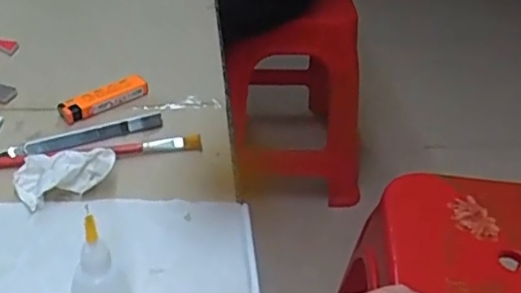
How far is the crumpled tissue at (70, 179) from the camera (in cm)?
45.1
